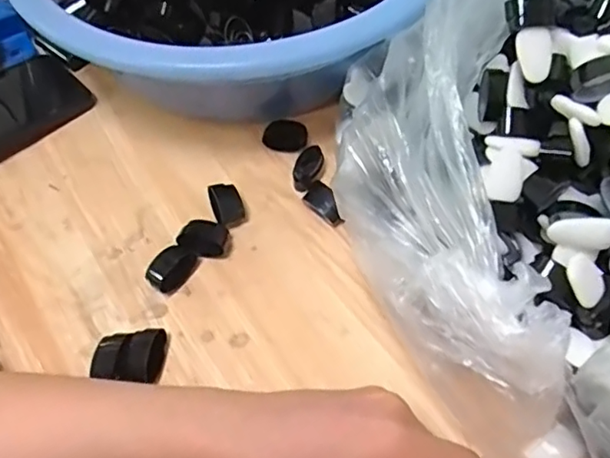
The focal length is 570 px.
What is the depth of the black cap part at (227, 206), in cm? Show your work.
Opposite edges: (220, 183), (234, 226)
Actual span ~ 3.2 cm
Apparent span = sqrt((234 - 220)**2 + (226 - 183)**2) = 45 px
Depth = focal length * actual span / apparent span = 570 * 3.2 / 45 = 40.5 cm
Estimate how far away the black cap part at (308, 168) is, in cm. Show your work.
Opposite edges: (318, 145), (296, 190)
Actual span ~ 3.7 cm
Apparent span = sqrt((318 - 296)**2 + (190 - 145)**2) = 50 px
Depth = focal length * actual span / apparent span = 570 * 3.7 / 50 = 42.2 cm
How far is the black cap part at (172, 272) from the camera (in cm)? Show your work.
Opposite edges: (186, 248), (155, 288)
Actual span ~ 3.4 cm
Apparent span = sqrt((186 - 155)**2 + (288 - 248)**2) = 51 px
Depth = focal length * actual span / apparent span = 570 * 3.4 / 51 = 38.0 cm
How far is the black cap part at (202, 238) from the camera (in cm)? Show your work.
Opposite edges: (176, 238), (229, 238)
Actual span ~ 3.6 cm
Apparent span = 229 - 176 = 53 px
Depth = focal length * actual span / apparent span = 570 * 3.6 / 53 = 38.7 cm
